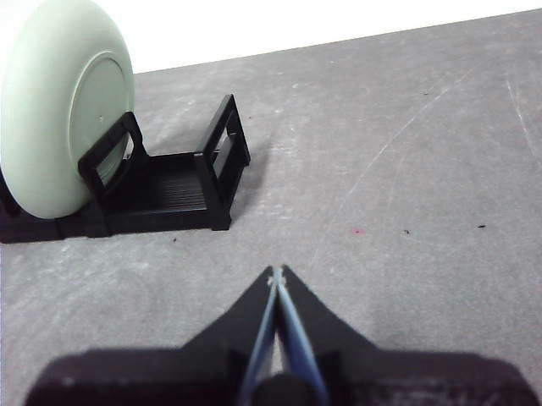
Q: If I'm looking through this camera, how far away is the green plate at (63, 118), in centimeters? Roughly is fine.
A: 29cm.
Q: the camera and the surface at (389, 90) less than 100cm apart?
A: Yes.
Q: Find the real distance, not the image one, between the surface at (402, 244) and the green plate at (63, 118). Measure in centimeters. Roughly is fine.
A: 27cm.
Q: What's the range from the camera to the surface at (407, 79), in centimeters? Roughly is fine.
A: 51cm.
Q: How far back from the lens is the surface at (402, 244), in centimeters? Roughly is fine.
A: 28cm.
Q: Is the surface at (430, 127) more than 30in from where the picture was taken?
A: No.
